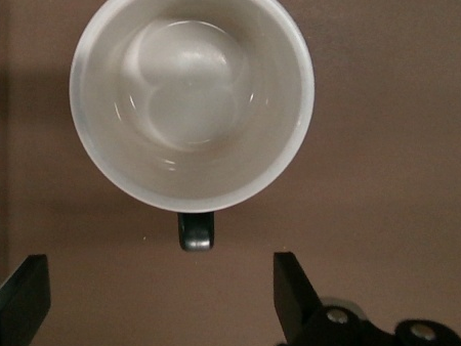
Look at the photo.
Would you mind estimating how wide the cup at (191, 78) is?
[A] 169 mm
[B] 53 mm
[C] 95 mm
[C] 95 mm
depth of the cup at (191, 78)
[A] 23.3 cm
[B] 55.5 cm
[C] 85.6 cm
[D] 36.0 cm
[A] 23.3 cm
